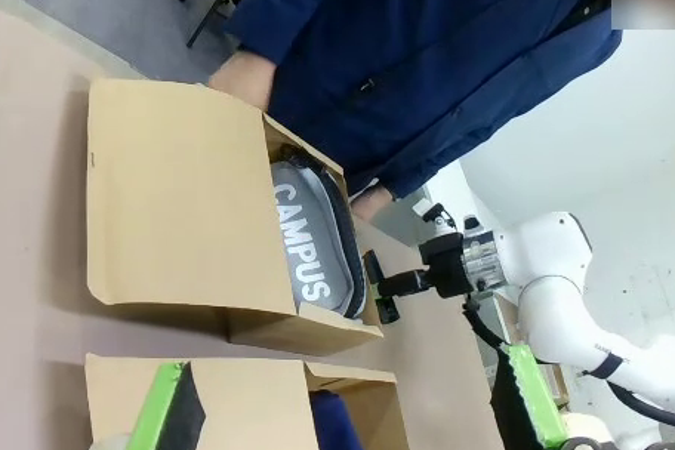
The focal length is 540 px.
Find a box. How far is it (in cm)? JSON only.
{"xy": [182, 219], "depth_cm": 43.5}
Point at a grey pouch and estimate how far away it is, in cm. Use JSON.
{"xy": [324, 259], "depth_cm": 60.3}
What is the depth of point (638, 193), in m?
3.330
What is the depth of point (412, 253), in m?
1.088
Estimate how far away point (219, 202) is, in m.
0.470
